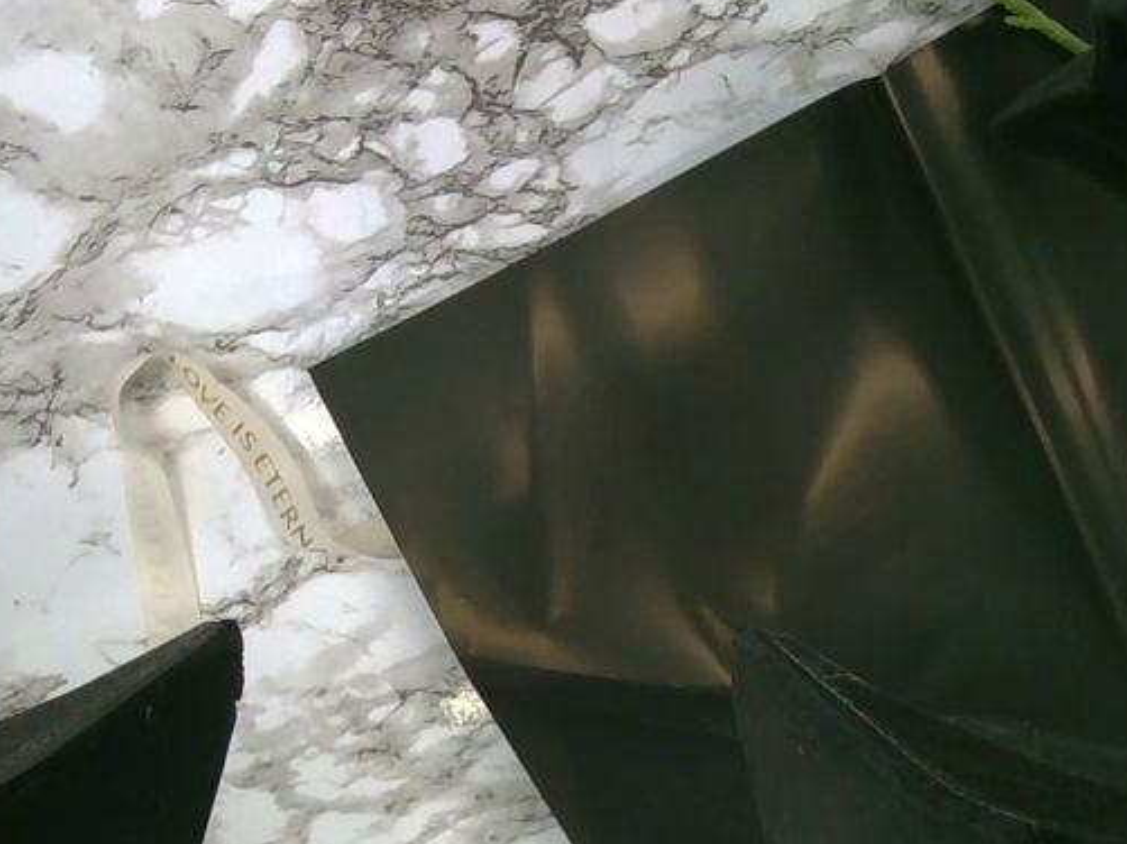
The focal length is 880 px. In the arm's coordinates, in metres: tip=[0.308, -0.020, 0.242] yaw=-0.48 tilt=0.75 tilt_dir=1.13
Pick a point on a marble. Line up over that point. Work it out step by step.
Marble: at (57, 178)
Spot straight below the gripper: (521, 516)
Error right in the image ~ -0.191 m
Error up in the image ~ 0.137 m
Image right, in the arm's axes = (cos(yaw), sin(yaw)) = (cos(-0.48), sin(-0.48)) = (0.887, -0.462)
Image up, in the arm's axes = (-sin(yaw), cos(yaw)) = (0.462, 0.887)
Move = error right * image right + error up * image up = -0.191 * (0.887, -0.462) + 0.137 * (0.462, 0.887) = (-0.106, 0.210) m
New position = tip + move = (0.308, -0.020) + (-0.106, 0.210) = (0.202, 0.190) m
Distance to move = sqrt((-0.106)**2 + 0.210**2) = 0.235 m
Lined up to begin with (within 0.02 m)? 0.235 >= 0.02, so no
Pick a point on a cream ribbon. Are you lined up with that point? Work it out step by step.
Cream ribbon: at (277, 474)
Spot straight below the gripper: (521, 516)
Error right in the image ~ -0.103 m
Error up in the image ~ 0.015 m
Image right, in the arm's axes = (cos(yaw), sin(yaw)) = (cos(-0.48), sin(-0.48)) = (0.887, -0.462)
Image up, in the arm's axes = (-sin(yaw), cos(yaw)) = (0.462, 0.887)
Move = error right * image right + error up * image up = -0.103 * (0.887, -0.462) + 0.015 * (0.462, 0.887) = (-0.084, 0.061) m
New position = tip + move = (0.308, -0.020) + (-0.084, 0.061) = (0.224, 0.041) m
Distance to move = sqrt((-0.084)**2 + 0.061**2) = 0.104 m
Lined up (within 0.02 m)? 0.104 >= 0.02, so no
